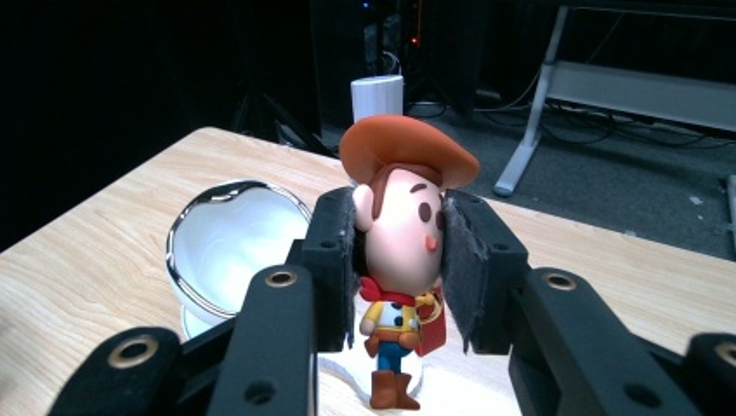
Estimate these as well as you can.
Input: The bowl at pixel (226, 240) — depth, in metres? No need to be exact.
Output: 0.36
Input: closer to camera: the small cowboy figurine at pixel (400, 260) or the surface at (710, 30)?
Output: small cowboy figurine at pixel (400, 260)
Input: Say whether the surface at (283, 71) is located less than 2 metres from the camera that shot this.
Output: yes
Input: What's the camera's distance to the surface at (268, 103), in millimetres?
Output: 1533
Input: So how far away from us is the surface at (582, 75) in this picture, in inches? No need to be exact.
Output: 53
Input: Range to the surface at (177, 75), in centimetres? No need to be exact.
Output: 124
